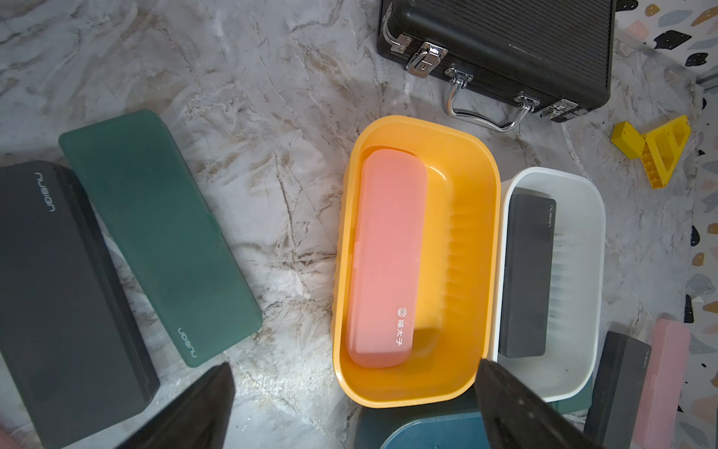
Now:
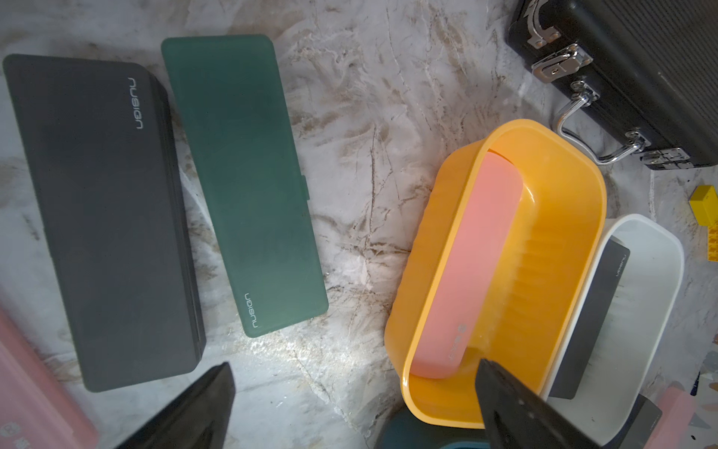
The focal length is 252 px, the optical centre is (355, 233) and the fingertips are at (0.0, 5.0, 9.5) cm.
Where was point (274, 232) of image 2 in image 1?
[194, 269]
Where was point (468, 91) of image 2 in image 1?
[356, 103]
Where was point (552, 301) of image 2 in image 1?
[478, 266]
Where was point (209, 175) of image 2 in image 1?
[125, 237]
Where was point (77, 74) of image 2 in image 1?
out of view
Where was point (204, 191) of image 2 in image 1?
[121, 249]
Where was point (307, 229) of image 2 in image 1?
[227, 260]
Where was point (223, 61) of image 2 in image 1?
[115, 139]
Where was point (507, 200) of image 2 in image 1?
[412, 185]
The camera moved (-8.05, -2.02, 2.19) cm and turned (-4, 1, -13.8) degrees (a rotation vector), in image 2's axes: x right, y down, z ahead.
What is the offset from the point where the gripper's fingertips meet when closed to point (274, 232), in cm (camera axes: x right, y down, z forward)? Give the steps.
Match in image 1: (194, 269)
Lens distortion: small
Corrected for the turn = (194, 269) rotated by (4, -1, 13.8) degrees = (186, 211)
Parallax in x = 186 − 274 = -88 px
Pixels from centre = 186 − 355 = -169 px
Depth = (focal length × move right − pixels from centre × move ahead) ÷ parallax = (252 × (-8.05) − (-169) × 2.19) ÷ (-88) = (-2028.6 − (-370.11)) ÷ (-88) = -1658.49 ÷ (-88) = 18.8 cm
Right of the camera = (x − centre x) × depth ÷ focal length = (274 − 355) × 18.8 ÷ 252 = -6.0 cm
Down from the camera = (y − centre y) × depth ÷ focal length = (232 − 233) × 18.8 ÷ 252 = -0.1 cm
Offset = (right, down, depth) − fingertips = (-6.0, -0.1, 18.8) − (0.0, 5.0, 9.5) = (-6.0, -5.1, 9.3) cm
Would the fingertips close on that exact spot? no
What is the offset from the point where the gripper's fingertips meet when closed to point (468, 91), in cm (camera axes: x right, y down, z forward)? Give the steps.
Match in image 1: (356, 103)
Lens distortion: small
Corrected for the turn = (356, 103) rotated by (4, -1, 13.8) degrees = (386, 84)
Parallax in x = 386 − 468 = -82 px
Pixels from centre = 386 − 355 = 31 px
Depth = (focal length × move right − pixels from centre × move ahead) ÷ parallax = (252 × (-8.05) − 31 × 2.19) ÷ (-82) = (-2028.6 − 67.89) ÷ (-82) = -2096.49 ÷ (-82) = 25.6 cm
Right of the camera ≈ 11.6 cm
Down from the camera ≈ -13.6 cm
Offset = (right, down, depth) − fingertips = (11.6, -13.6, 25.6) − (0.0, 5.0, 9.5) = (11.6, -18.6, 16.1) cm
Would the fingertips close on that exact spot? no
